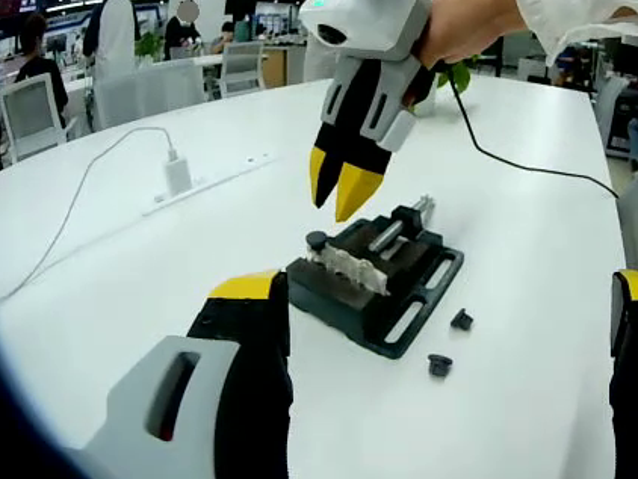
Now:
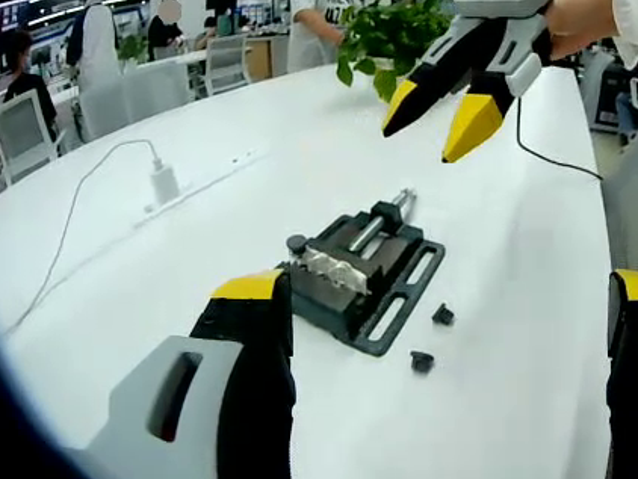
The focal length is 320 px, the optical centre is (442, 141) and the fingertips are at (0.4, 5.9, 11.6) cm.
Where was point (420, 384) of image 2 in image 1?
[437, 386]
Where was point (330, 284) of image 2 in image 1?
[348, 283]
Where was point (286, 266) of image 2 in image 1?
[302, 263]
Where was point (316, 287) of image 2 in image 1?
[334, 285]
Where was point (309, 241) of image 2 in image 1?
[328, 238]
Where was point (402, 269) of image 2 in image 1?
[421, 274]
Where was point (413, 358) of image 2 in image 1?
[431, 362]
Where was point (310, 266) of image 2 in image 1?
[328, 264]
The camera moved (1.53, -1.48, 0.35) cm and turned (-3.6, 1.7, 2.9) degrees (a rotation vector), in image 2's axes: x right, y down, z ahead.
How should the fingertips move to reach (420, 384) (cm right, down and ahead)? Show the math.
Same point in image 1: (437, 386)
Lens distortion: too large to triangulate
Depth ≈ 18.7 cm
Right of the camera ≈ -1.7 cm
Down from the camera ≈ 18.1 cm
Offset = (right, down, depth) - fingertips = (-1.7, 18.1, 18.7) - (0.4, 5.9, 11.6) = (-2.1, 12.2, 7.1) cm
Between the fingers? no
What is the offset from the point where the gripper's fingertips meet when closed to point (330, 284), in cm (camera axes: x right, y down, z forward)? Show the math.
Same point in image 1: (348, 283)
Lens distortion: too large to triangulate
Depth ≈ 22.4 cm
Right of the camera ≈ -8.9 cm
Down from the camera ≈ 11.4 cm
Offset = (right, down, depth) - fingertips = (-8.9, 11.4, 22.4) - (0.4, 5.9, 11.6) = (-9.3, 5.5, 10.8) cm
Between the fingers? no
